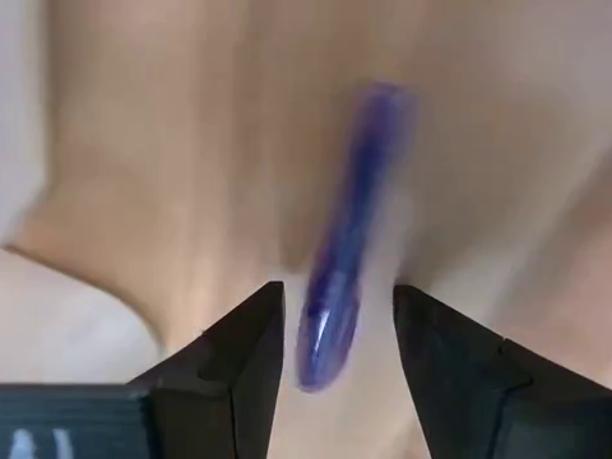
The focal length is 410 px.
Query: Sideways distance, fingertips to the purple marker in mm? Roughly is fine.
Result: Approximately 3 millimetres to the left.
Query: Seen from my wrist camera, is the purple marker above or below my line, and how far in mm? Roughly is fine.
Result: Roughly 18 millimetres up.
